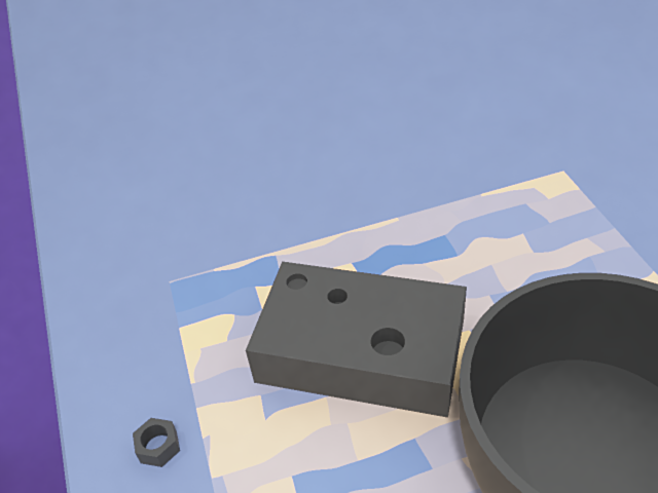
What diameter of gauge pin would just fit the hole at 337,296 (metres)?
roughly 0.01 meters

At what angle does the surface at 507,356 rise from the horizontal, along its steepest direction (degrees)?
roughly 78°

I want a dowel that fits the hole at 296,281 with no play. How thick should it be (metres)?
roughly 0.01 meters

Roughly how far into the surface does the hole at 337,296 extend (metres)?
roughly 0.01 meters

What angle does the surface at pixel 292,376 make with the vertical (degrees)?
roughly 0°

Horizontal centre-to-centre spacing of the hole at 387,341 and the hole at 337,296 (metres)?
roughly 0.04 meters

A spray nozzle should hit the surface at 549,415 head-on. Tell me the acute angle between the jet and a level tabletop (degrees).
roughly 90°

